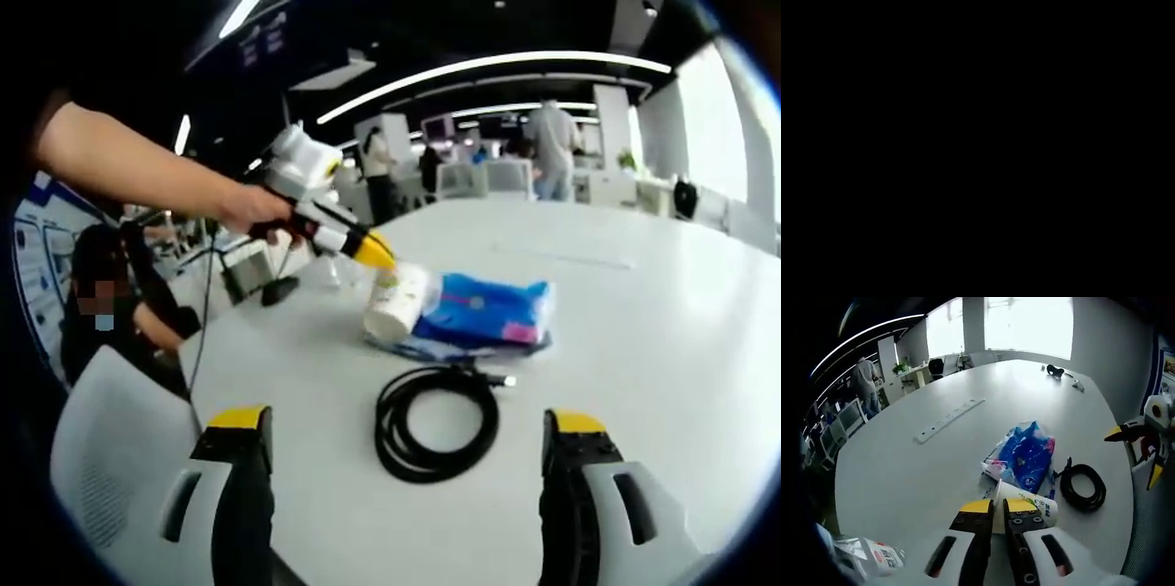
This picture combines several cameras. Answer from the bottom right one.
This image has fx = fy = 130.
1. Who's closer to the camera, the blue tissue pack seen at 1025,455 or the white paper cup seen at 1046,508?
white paper cup
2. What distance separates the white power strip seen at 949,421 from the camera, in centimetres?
38.1
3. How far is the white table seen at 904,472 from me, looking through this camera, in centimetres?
24.2
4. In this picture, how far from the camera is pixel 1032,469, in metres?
0.212
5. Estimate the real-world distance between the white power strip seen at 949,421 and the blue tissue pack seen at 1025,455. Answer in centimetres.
27.1
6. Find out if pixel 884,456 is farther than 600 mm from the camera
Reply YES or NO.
NO
